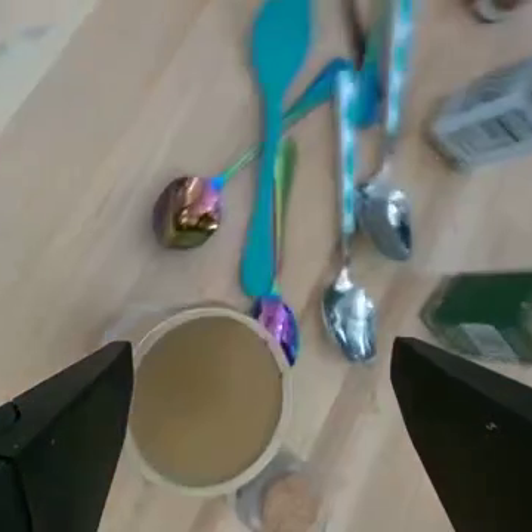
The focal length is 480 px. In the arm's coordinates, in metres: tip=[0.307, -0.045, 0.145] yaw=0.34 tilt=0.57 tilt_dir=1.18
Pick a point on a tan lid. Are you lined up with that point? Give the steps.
Tan lid: at (209, 398)
Where the gripper would land: (204, 342)
Gap right in the image ≈ 0.002 m
Gap up in the image ≈ -0.016 m
Image right, in the arm's axes = (cos(yaw), sin(yaw)) = (cos(0.34), sin(0.34)) = (0.943, 0.333)
Image up, in the arm's axes = (-sin(yaw), cos(yaw)) = (-0.333, 0.943)
Move = gap right × image right + gap up × image up = 0.002 × (0.943, 0.333) + (-0.016) × (-0.333, 0.943) = (0.007, -0.014) m
New position = tip + move = (0.307, -0.045) + (0.007, -0.014) = (0.314, -0.059) m
Length of the move = √(0.007² + (-0.014)²) = 0.016 m
Lined up (within 0.02 m)? 0.016 < 0.02, so yes
